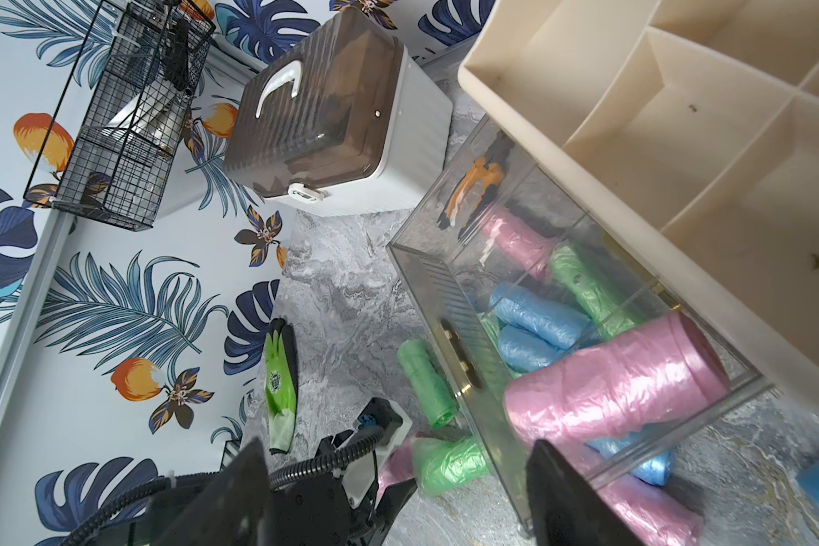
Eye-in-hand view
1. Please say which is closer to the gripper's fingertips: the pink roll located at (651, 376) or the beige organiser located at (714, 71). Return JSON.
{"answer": "pink roll"}
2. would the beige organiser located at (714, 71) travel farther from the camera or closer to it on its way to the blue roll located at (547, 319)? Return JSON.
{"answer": "farther"}
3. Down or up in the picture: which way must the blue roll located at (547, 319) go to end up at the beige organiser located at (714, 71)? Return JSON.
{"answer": "up"}
